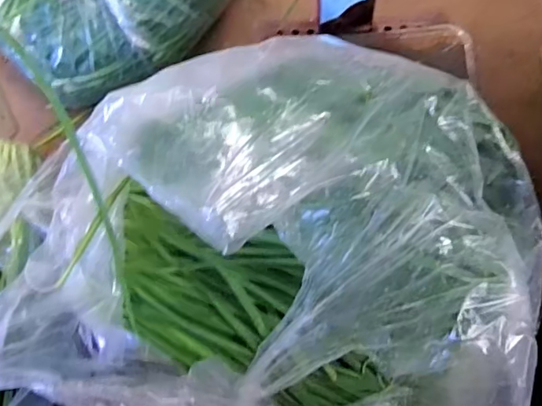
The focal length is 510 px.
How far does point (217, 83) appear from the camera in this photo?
16.90 inches

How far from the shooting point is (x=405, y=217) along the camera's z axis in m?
0.39

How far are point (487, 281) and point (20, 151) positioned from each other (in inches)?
21.91

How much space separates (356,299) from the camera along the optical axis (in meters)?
0.41

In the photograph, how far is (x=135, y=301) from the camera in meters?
0.53

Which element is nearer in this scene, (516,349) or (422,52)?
(516,349)

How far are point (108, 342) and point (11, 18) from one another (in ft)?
1.84

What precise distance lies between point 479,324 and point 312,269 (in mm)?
133

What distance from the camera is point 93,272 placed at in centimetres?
52.7

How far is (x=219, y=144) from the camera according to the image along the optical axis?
0.41 metres

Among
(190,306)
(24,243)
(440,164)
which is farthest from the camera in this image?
(24,243)

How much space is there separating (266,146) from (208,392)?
21.8cm

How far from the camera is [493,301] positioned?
0.38 metres

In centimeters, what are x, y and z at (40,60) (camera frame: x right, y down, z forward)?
(-35.9, -22.2, 81.0)

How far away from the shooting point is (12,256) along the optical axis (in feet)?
1.86

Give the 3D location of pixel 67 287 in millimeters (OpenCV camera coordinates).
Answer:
(-202, 84, 514)

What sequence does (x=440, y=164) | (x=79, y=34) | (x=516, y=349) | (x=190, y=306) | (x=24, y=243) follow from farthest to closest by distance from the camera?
1. (x=79, y=34)
2. (x=24, y=243)
3. (x=190, y=306)
4. (x=440, y=164)
5. (x=516, y=349)

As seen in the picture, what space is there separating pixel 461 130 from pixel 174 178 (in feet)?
0.79

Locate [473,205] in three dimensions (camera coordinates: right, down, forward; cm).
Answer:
(16.8, 0.2, 41.7)

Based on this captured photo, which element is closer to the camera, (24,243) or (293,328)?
(293,328)

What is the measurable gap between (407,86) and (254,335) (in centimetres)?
25.9

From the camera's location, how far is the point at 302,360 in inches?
17.60

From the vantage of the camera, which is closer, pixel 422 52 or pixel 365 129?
pixel 365 129
